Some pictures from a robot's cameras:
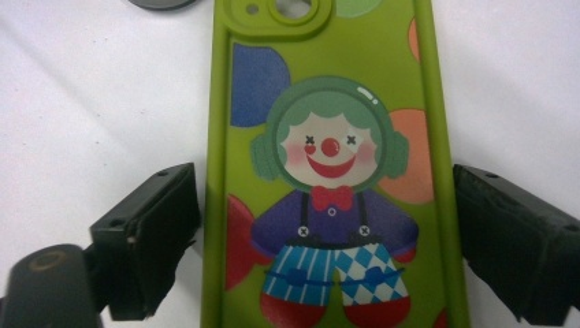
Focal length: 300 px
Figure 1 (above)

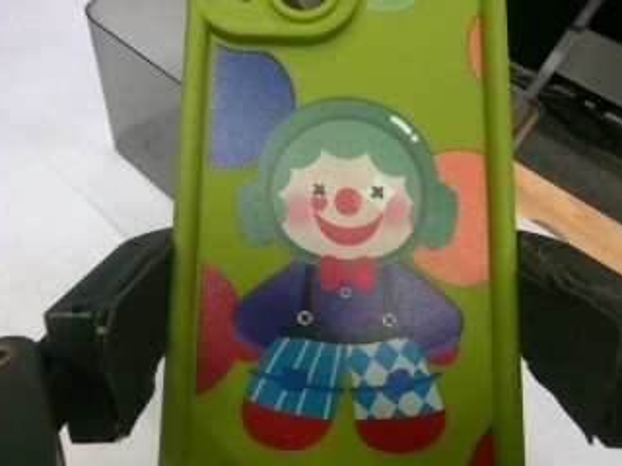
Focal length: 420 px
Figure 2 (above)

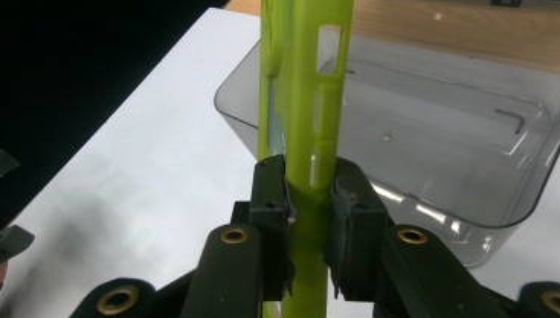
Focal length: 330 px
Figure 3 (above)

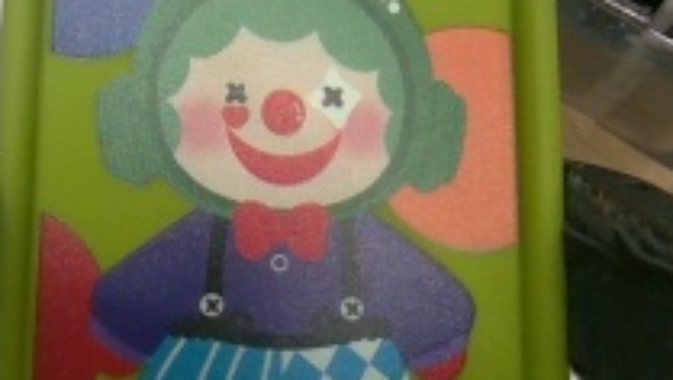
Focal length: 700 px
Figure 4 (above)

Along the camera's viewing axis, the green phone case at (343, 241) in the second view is 8.3 centimetres out.
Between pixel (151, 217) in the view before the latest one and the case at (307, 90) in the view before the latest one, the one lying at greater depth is pixel (151, 217) in the view before the latest one.
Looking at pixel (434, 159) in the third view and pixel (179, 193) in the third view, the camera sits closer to pixel (434, 159) in the third view.
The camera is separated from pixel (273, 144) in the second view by 8.5 centimetres.
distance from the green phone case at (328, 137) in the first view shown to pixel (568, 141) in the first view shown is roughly 8.5 centimetres
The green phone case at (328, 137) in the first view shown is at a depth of 9.4 centimetres.
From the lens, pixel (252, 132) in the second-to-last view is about 26.1 centimetres away.
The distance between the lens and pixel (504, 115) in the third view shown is 29.4 centimetres.
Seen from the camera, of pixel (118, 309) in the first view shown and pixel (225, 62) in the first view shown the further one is pixel (225, 62) in the first view shown.
